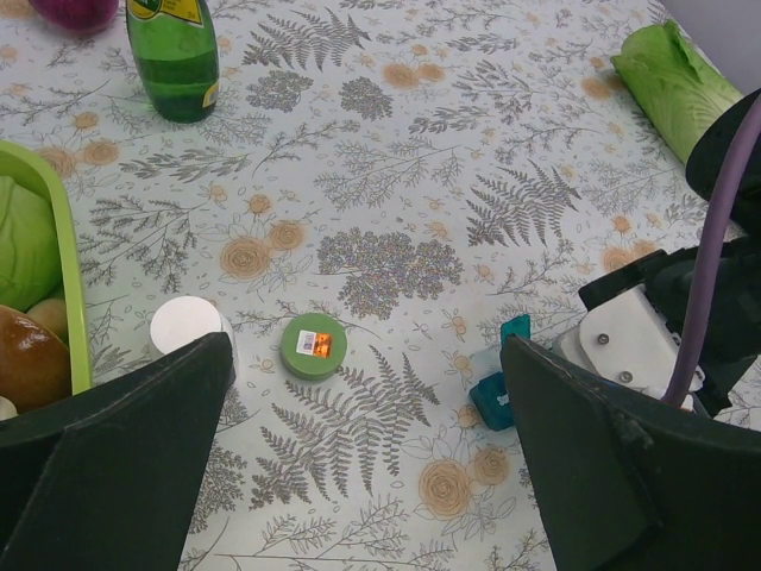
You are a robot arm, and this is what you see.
[request] From the fingertips, how far forward (along the gripper axis) is the light green bottle cap? Answer in a sentence.
[reply] I'd say 10.8 cm.
[request] what sideways move puts the gripper in line with the light green bottle cap? Tell me briefly.
[reply] Should be 4.2 cm to the left.
